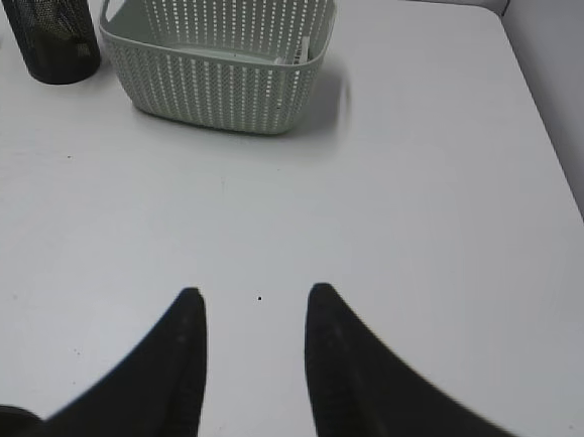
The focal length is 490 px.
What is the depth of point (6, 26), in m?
0.565
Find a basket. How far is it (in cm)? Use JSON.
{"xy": [221, 65], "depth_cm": 40.5}
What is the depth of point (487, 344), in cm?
35.5
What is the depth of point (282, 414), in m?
0.319
